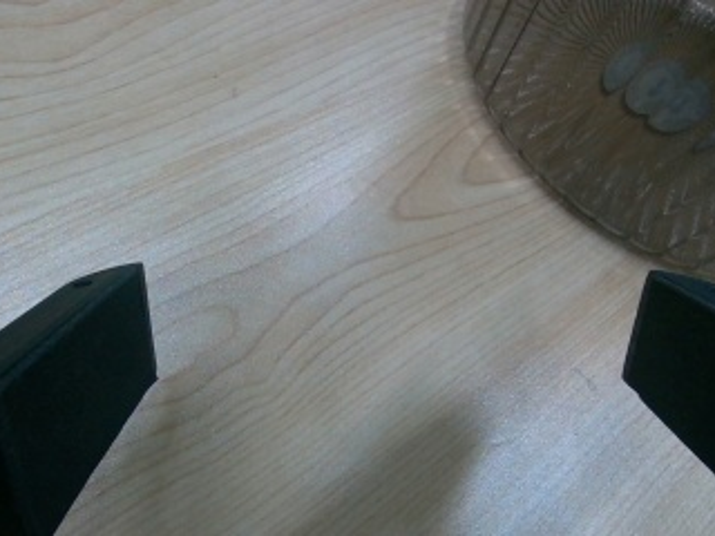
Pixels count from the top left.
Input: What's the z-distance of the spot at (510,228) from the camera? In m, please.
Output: 0.145 m.
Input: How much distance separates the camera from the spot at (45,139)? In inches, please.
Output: 4.9 in.
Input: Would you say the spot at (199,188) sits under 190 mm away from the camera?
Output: Yes.
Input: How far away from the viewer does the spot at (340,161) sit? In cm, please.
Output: 14.2 cm.
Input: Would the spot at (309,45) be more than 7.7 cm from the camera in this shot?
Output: Yes.
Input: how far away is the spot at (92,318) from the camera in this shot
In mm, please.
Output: 68 mm.
